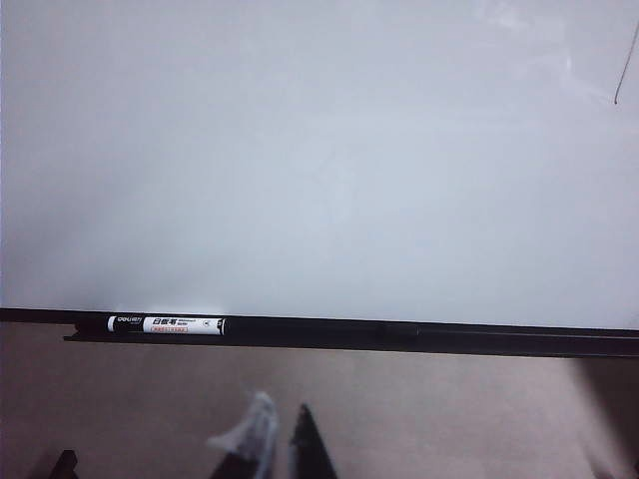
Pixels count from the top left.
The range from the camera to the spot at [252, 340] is 45 centimeters.
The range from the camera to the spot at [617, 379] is 133 centimeters.
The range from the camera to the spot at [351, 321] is 46 centimeters.
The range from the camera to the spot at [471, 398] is 127 centimeters.
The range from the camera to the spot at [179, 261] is 43 centimeters.
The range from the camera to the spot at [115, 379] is 133 centimeters.
